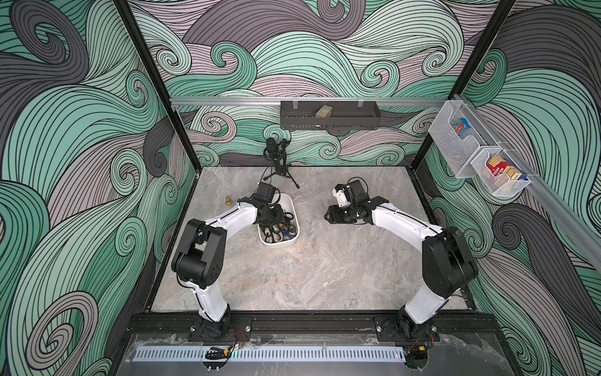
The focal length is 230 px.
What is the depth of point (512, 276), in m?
0.716
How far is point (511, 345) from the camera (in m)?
0.717
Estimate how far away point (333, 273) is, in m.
0.873
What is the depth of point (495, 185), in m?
0.677
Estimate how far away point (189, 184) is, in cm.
120.5
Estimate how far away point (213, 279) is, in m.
0.503
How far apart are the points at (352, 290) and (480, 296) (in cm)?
46.9
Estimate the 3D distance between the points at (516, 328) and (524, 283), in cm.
15.0
